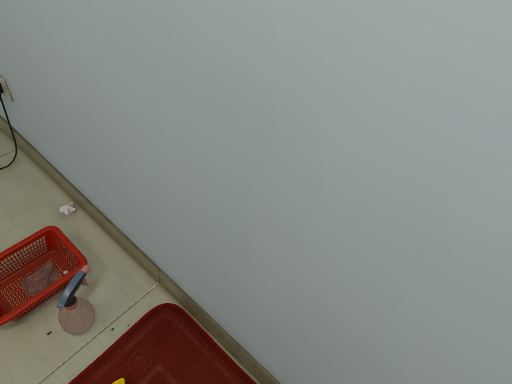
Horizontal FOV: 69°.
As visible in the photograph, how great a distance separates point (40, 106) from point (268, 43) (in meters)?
0.900

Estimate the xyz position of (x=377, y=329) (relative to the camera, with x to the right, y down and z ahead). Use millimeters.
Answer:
(190, 215, 587)

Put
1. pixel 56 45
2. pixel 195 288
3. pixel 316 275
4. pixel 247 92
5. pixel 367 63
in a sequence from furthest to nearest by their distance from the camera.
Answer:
pixel 195 288, pixel 56 45, pixel 316 275, pixel 247 92, pixel 367 63

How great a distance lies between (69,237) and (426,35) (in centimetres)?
123.3

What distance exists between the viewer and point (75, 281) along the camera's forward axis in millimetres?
957

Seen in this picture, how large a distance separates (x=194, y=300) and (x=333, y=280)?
60.6 cm

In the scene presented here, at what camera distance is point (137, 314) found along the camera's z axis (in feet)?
3.682

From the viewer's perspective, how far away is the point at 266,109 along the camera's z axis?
49.1cm

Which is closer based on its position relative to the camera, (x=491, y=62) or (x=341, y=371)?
(x=491, y=62)

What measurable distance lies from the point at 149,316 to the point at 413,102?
1.006 metres

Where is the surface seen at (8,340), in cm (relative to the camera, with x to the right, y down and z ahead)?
(-67.4, 40.5, 102.1)

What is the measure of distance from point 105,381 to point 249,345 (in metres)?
0.395

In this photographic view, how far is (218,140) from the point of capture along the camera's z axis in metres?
0.597

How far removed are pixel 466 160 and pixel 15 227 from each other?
1334mm

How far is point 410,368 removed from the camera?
1.917 ft

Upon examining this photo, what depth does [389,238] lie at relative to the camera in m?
0.470

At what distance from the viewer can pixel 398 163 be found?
15.94 inches

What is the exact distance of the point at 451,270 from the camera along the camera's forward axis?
0.434 metres

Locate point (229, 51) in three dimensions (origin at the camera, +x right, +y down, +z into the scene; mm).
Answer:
(-34, -180, 480)

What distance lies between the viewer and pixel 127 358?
40.95 inches

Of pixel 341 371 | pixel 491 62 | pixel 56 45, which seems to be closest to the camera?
pixel 491 62

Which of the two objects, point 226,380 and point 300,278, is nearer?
point 300,278

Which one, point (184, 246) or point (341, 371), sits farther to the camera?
point (184, 246)
